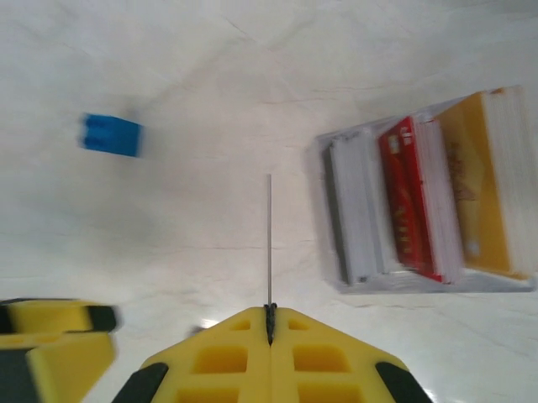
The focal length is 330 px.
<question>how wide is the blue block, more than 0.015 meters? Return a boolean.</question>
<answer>True</answer>
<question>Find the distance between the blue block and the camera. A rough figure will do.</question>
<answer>0.28 meters.</answer>
